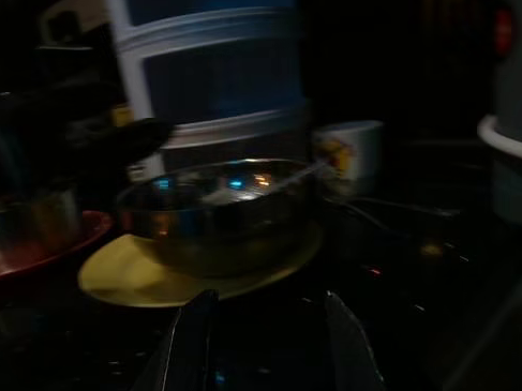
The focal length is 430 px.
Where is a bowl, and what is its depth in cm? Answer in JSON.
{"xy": [209, 220], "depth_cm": 29.6}
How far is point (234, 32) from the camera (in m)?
0.44
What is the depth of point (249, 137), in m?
0.47
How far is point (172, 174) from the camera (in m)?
0.42
